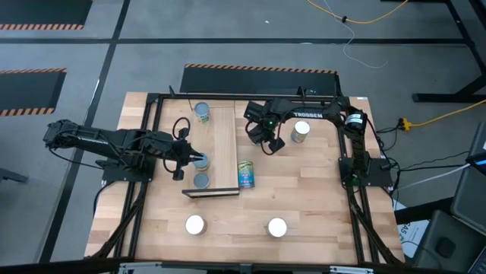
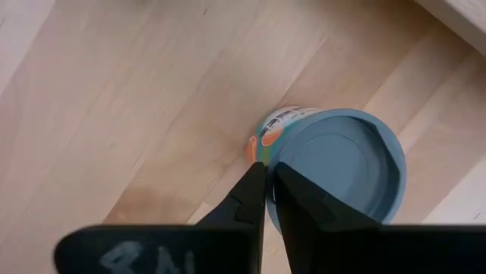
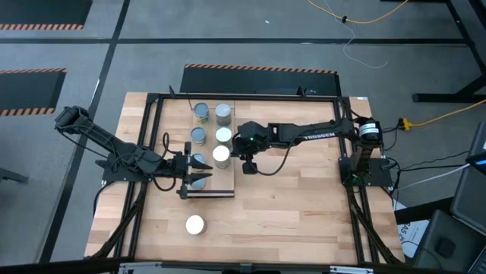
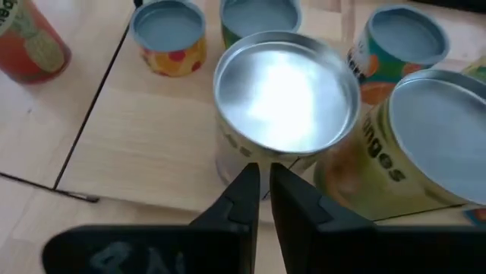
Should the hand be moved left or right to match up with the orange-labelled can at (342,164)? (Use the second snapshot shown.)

Right

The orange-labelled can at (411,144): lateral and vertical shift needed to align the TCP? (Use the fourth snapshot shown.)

Right by 6.1 centimeters / up by 1.6 centimeters

